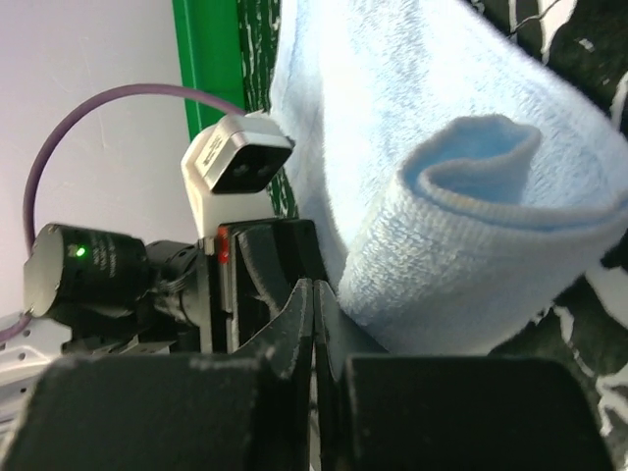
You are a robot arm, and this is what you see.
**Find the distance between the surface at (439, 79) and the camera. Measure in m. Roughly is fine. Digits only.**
0.15

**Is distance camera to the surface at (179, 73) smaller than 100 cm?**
yes

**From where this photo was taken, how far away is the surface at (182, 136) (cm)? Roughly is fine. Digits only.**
75

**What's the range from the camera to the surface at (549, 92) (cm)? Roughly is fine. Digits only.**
11

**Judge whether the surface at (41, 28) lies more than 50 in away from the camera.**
no

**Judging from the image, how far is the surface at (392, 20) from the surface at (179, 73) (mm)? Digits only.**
671

